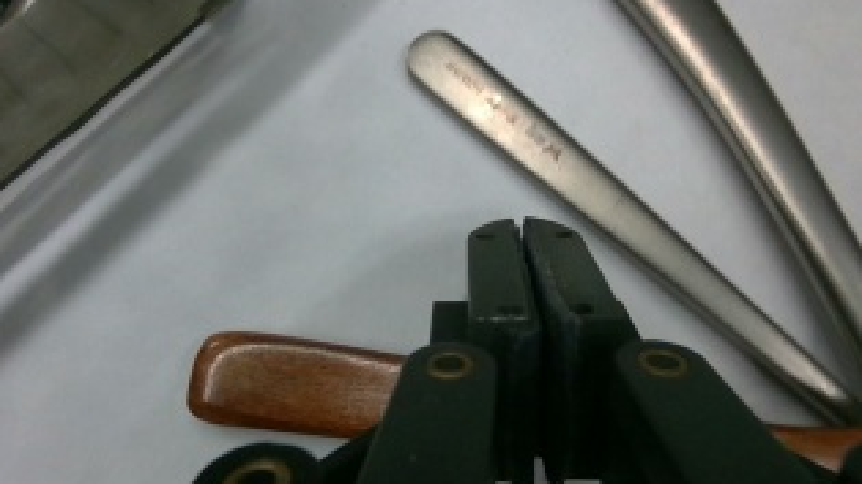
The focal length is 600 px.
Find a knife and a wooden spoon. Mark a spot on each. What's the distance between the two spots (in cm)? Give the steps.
Knife: pixel (603, 192), depth ≈ 11.6 cm
Wooden spoon: pixel (302, 386), depth ≈ 10.1 cm
Gap across the image ≈ 6.4 cm
Depth gap = 11.6 - 10.1 = 1.5 cm
Straight-line distance = √(gap across the image² + depth gap²) = √(6.4² + 1.5²) = 6.6 cm
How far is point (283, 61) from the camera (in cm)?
12.1
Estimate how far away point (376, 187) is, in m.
0.115
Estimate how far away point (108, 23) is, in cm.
10.0
